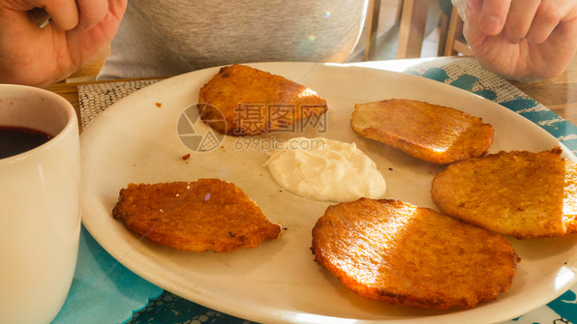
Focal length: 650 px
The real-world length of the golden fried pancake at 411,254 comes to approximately 10.2 centimeters.
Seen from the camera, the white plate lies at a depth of 32.9 centimeters.
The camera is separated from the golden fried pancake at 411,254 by 32.2 centimeters.
